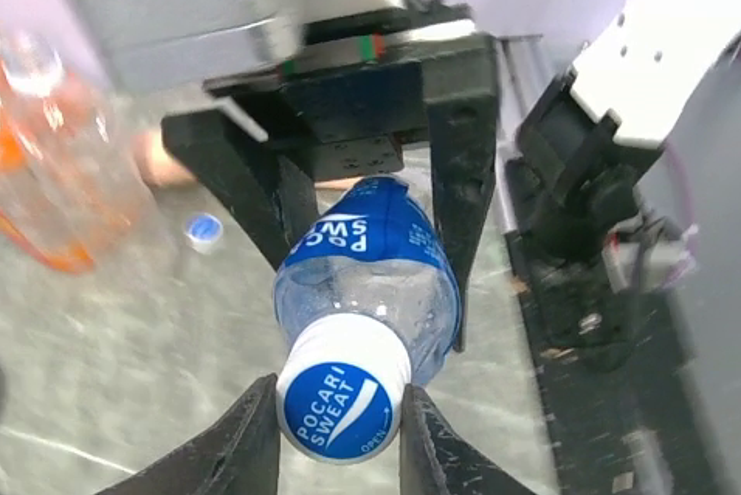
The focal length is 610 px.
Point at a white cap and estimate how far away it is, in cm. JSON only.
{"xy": [346, 374], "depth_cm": 13.1}
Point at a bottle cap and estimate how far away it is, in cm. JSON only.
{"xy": [205, 228], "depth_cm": 52.3}
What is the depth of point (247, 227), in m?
0.209
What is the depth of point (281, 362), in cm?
46.6
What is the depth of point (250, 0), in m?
0.114
